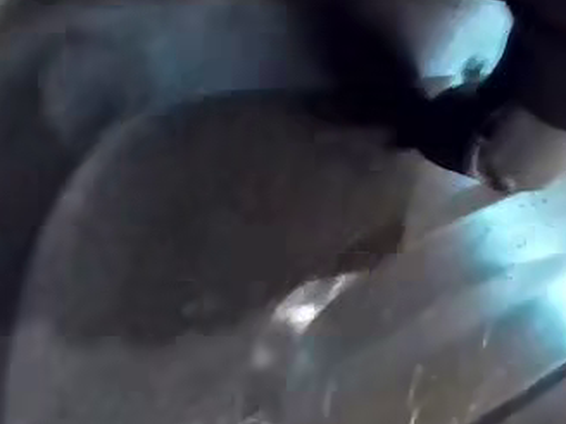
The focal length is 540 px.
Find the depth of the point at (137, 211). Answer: That's 8.3 cm.
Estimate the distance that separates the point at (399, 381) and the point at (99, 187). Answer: Straight line: 8.3 cm.
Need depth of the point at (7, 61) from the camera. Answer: The point at (7, 61) sits about 6.3 cm away.
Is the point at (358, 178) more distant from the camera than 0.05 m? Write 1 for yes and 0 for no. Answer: 1
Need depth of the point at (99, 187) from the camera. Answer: 7.8 cm.
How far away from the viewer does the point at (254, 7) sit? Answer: Somewhere near 8.6 cm.
